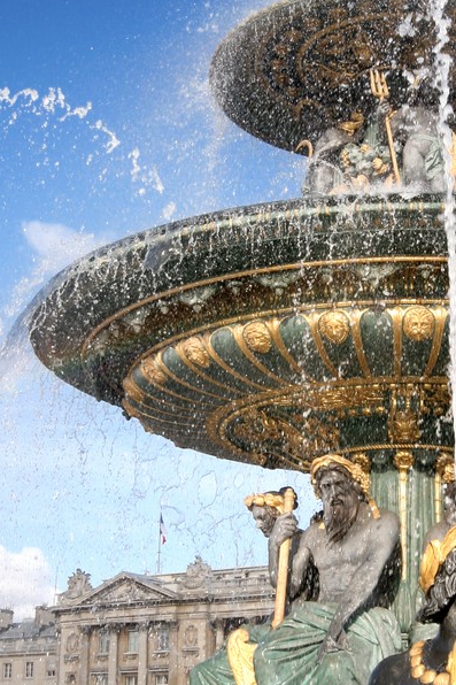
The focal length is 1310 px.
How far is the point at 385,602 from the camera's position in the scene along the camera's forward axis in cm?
727

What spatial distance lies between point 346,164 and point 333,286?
228 cm

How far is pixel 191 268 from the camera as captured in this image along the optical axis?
696 centimetres

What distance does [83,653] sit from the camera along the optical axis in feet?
241

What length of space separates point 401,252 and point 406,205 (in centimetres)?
36

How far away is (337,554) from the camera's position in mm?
7325

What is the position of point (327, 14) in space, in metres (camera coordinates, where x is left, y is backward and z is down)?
(-0.66, -8.74, -2.15)

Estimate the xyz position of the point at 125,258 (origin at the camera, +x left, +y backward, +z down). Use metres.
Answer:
(0.53, -6.97, -0.44)

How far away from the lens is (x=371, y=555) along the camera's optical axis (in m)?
7.17

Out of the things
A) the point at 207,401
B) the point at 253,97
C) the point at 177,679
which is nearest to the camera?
the point at 207,401

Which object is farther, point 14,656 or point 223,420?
point 14,656

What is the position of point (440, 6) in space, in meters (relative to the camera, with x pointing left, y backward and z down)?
(-1.33, -8.24, -2.09)

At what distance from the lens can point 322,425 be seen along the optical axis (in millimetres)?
7905

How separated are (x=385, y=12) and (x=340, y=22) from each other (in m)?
0.33

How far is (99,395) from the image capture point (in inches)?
352

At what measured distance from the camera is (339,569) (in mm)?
7281

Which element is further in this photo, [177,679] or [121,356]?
[177,679]

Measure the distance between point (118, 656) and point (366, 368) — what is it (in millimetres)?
68623

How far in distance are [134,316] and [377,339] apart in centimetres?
140

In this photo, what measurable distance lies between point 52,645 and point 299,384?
7107 centimetres

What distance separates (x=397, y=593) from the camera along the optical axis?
24.2 feet

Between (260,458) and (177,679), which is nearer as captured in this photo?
(260,458)

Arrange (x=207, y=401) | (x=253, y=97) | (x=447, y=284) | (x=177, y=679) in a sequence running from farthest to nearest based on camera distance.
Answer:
1. (x=177, y=679)
2. (x=253, y=97)
3. (x=207, y=401)
4. (x=447, y=284)
